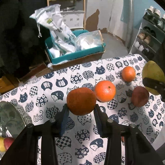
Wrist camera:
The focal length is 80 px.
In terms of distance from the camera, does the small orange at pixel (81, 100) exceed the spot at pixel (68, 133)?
No.

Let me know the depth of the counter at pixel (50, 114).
The distance from the camera to the counter at pixel (50, 114) is 0.182 meters.

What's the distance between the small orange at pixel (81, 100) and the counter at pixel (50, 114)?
The segment joining the small orange at pixel (81, 100) and the counter at pixel (50, 114) has a length of 0.132 meters.

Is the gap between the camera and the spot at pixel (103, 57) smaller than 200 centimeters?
Yes.

